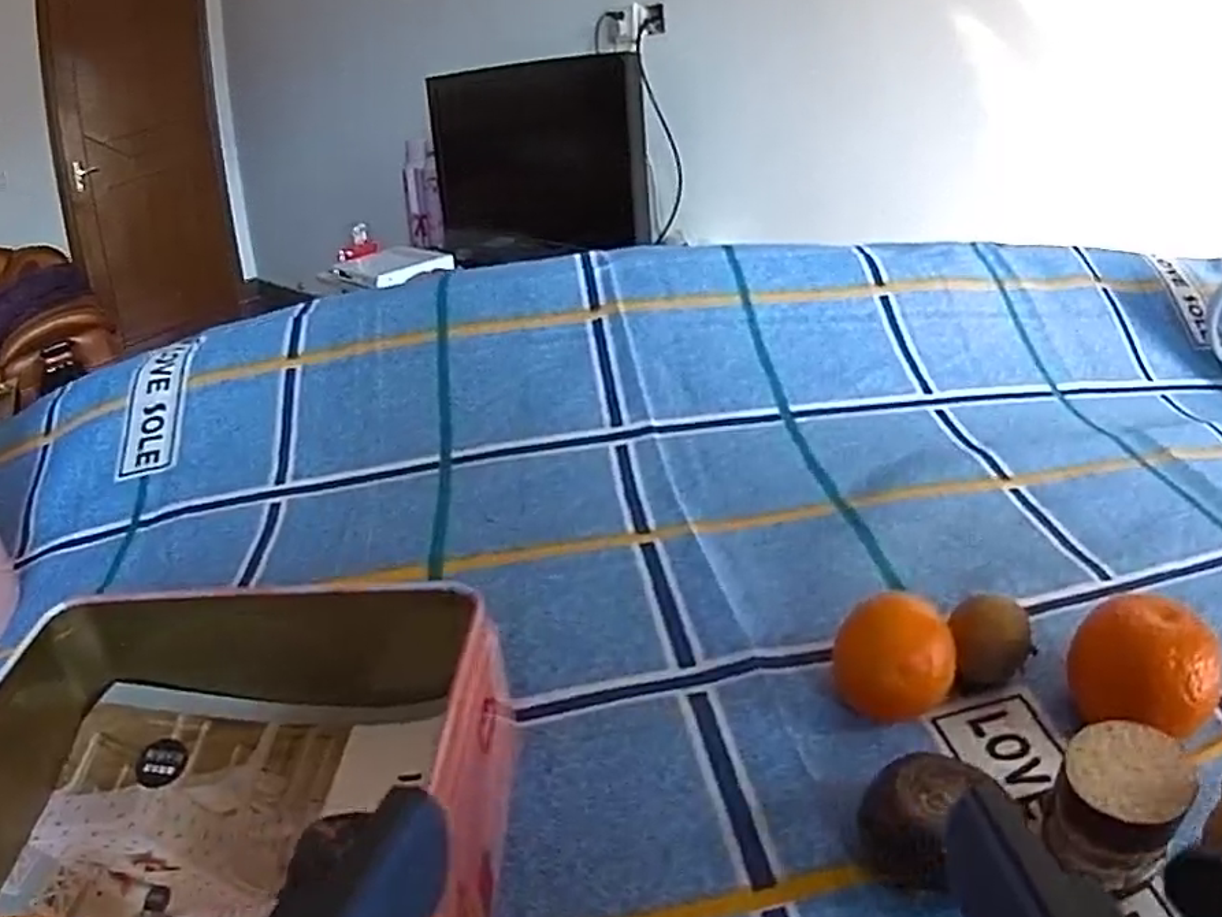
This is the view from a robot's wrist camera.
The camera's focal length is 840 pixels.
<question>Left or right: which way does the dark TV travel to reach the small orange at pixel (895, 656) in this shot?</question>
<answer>right</answer>
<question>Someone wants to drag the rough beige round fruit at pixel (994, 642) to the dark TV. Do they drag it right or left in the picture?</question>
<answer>left</answer>
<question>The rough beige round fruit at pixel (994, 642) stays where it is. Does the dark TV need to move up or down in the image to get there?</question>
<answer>down</answer>
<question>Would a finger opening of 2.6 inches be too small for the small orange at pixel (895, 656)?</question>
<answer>no</answer>
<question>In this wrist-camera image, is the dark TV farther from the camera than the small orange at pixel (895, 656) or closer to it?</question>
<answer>farther</answer>
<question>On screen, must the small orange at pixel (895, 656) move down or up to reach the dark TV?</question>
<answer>up</answer>
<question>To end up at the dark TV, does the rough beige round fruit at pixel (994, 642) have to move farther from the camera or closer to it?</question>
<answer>farther</answer>
